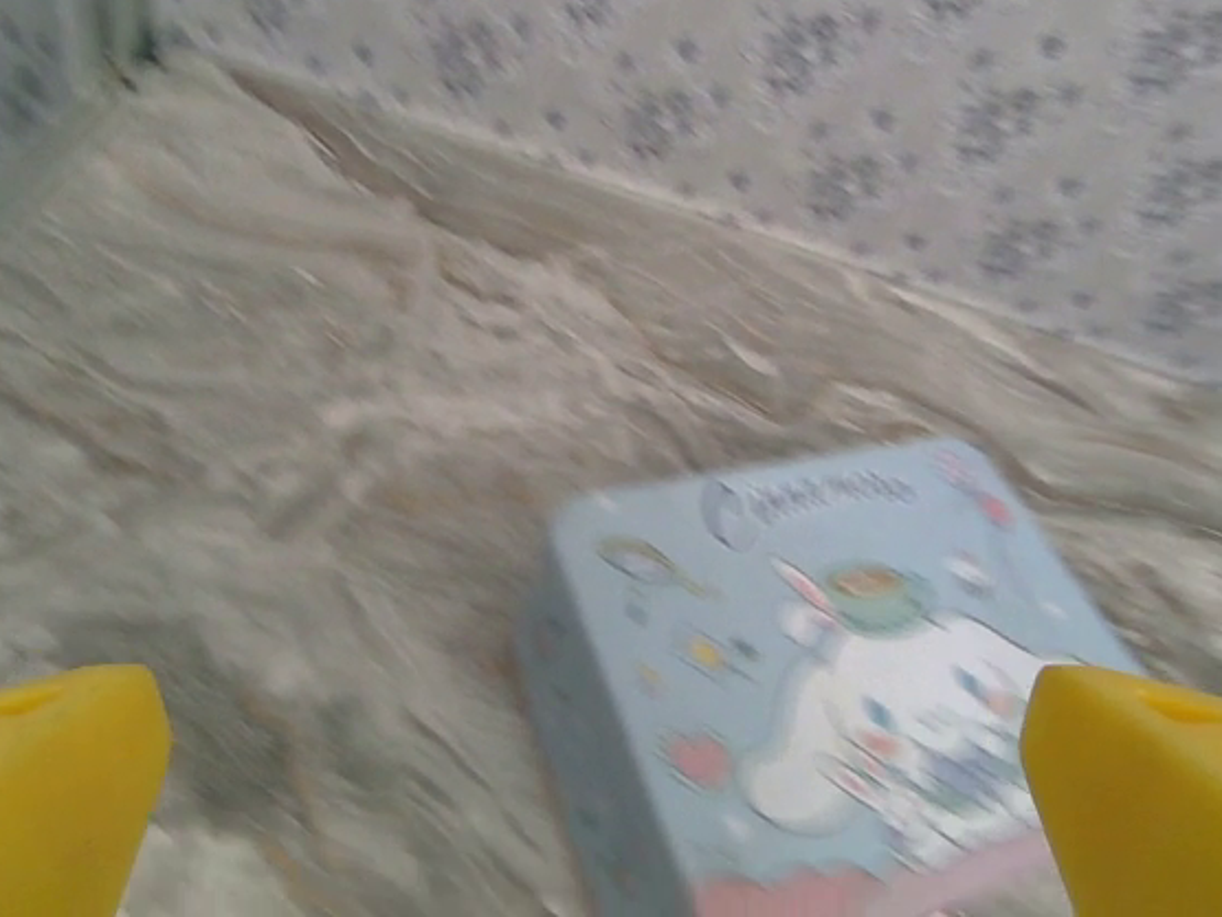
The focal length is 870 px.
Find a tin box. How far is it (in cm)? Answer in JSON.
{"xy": [834, 676], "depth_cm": 23.6}
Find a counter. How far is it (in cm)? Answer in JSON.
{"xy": [196, 412], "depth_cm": 32.7}
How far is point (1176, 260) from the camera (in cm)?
51.2
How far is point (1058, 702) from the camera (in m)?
0.09
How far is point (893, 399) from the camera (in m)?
0.45
